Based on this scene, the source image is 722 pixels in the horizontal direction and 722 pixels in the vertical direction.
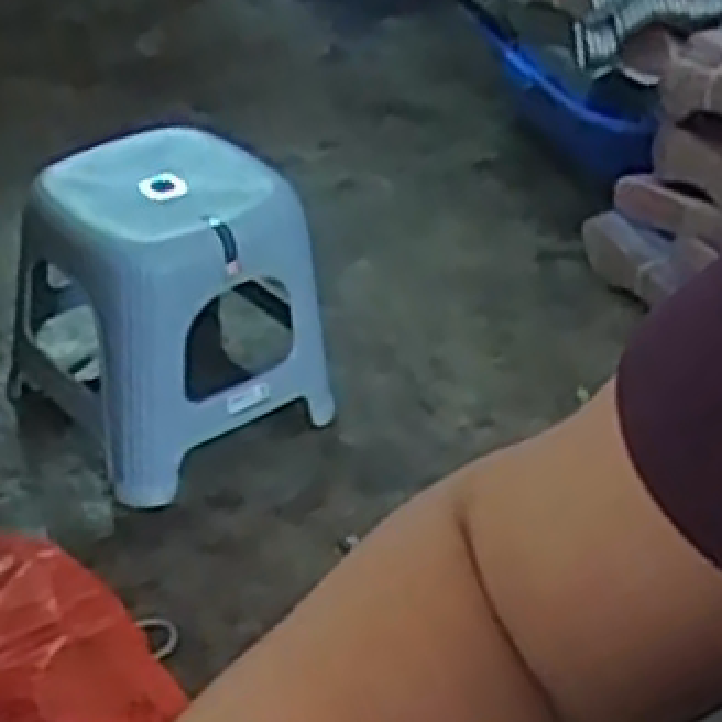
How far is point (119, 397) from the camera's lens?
4.928 feet

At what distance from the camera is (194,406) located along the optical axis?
1.551 meters

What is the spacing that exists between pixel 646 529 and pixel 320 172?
1.920 meters

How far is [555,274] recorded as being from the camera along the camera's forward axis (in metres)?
2.069

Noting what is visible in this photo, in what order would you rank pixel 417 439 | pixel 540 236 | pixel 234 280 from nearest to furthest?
pixel 234 280 < pixel 417 439 < pixel 540 236

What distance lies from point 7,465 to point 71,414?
0.120 metres

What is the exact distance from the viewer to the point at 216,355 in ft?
5.103

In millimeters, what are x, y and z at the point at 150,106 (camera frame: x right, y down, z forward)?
(-336, -407, 2233)

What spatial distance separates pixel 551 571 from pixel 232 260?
113.4cm

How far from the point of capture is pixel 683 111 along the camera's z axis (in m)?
1.881

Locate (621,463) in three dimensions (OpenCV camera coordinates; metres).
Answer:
(0.067, 0.026, 0.373)

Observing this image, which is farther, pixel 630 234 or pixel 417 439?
pixel 630 234

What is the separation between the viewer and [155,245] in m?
1.486

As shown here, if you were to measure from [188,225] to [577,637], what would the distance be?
3.867 ft

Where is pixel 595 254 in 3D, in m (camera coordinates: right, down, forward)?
(0.320, -0.147, 1.966)

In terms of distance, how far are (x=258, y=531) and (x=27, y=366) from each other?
1.279 feet

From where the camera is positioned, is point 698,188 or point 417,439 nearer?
point 417,439

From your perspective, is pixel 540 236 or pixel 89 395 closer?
pixel 89 395

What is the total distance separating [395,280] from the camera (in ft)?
6.707

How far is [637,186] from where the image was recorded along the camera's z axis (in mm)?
1940

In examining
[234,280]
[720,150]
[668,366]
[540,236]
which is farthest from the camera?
[540,236]

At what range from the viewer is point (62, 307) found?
172.7 centimetres

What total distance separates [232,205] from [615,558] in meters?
1.226
